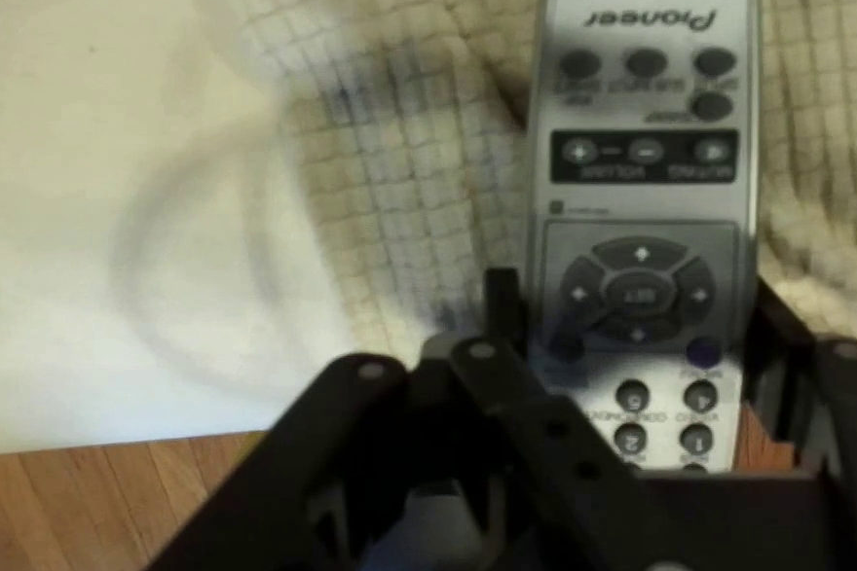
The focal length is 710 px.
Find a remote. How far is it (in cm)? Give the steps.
Pixel: (647, 198)
Endpoints: (531, 175), (757, 180)
Size in the image = √((757 − 531)² + (180 − 175)²) = 226 px
Actual size ≈ 4.4 cm
Depth = focal length × actual size / size in the image = 710 × 4.4 / 226 = 13.8 cm
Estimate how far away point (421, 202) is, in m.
0.161
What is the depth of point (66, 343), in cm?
19.1
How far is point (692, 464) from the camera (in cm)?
15.1
